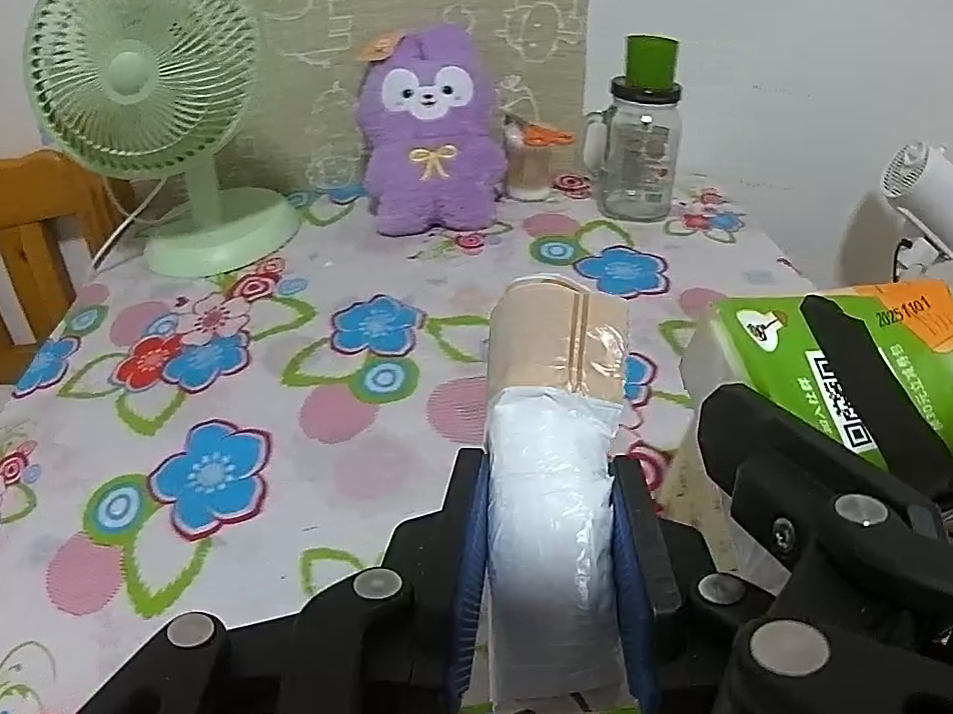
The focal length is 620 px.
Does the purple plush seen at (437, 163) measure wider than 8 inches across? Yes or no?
No.
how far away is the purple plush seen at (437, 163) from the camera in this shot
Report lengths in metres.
0.572
